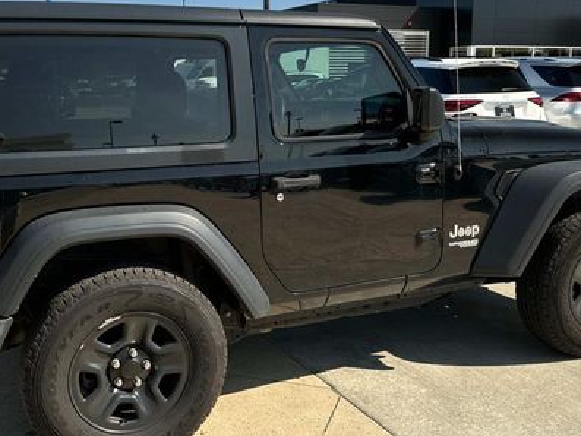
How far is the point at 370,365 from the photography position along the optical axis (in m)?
3.90

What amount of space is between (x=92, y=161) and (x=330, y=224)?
1.11 metres

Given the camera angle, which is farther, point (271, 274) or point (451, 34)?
point (451, 34)

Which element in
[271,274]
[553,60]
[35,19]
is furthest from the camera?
[553,60]

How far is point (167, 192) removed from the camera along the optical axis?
2794 millimetres

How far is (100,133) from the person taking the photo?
2.73 meters

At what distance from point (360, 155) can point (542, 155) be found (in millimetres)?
1175

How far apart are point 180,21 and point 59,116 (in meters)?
0.66

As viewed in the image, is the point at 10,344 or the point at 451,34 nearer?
the point at 10,344

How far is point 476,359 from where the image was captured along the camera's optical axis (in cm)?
399

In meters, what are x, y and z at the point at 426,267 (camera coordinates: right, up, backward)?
(0.68, -0.24, -3.52)

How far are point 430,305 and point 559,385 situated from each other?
1.29m

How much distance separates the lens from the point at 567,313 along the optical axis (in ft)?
12.5

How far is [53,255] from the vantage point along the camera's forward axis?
2573mm

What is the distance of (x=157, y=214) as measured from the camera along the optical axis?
2736 millimetres

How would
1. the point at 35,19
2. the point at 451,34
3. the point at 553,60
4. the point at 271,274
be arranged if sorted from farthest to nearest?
the point at 451,34
the point at 553,60
the point at 271,274
the point at 35,19

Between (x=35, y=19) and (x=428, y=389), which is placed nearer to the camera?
(x=35, y=19)

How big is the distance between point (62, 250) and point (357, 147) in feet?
4.62

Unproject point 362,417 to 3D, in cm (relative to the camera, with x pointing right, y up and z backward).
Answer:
(33, -93, -332)

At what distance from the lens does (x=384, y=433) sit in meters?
3.18

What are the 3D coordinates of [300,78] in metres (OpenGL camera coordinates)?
(0.05, 0.65, -3.17)

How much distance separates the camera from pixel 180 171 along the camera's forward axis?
9.27 ft

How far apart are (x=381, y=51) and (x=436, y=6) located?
2754 centimetres
